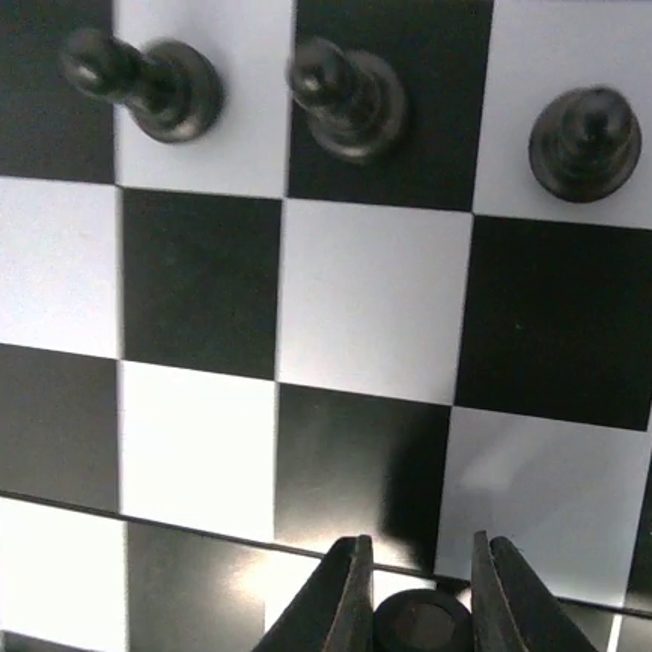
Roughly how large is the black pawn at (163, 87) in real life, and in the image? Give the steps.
Physical size ≈ 2.3 cm
Edges: (77, 32), (214, 120)
Apparent size = √((214 − 77)² + (120 − 32)²) = 163 px
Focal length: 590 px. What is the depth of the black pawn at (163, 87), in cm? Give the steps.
Distance = focal length × physical size / apparent size = 590 × 2.3 / 163 = 8.3 cm
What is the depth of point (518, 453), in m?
0.099
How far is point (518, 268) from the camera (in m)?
0.093
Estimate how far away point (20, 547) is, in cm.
12.3
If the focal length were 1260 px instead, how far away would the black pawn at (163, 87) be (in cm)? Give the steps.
Distance = focal length × physical size / apparent size = 1260 × 2.3 / 163 = 17.8 cm
